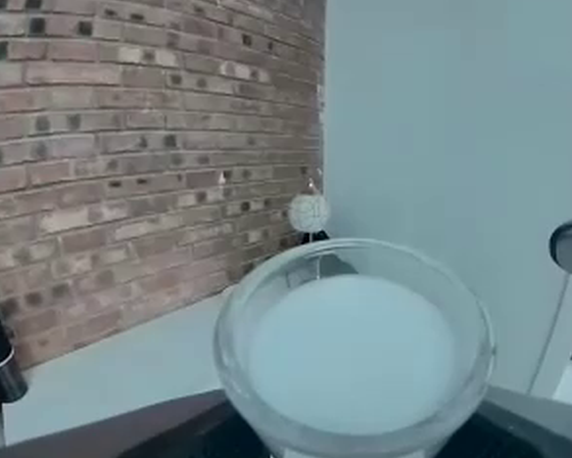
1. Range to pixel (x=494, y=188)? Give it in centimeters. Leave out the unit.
81.1
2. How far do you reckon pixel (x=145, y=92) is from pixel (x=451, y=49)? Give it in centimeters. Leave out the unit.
96.7
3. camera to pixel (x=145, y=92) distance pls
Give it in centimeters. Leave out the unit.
75.4
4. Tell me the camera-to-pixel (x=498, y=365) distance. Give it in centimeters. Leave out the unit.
85.7
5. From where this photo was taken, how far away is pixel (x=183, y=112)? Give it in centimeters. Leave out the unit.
83.9
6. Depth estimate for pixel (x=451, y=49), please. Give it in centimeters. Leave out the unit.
82.9
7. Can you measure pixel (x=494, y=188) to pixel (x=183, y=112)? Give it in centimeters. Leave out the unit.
100.0
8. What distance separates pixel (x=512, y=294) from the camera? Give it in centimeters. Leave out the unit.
80.5
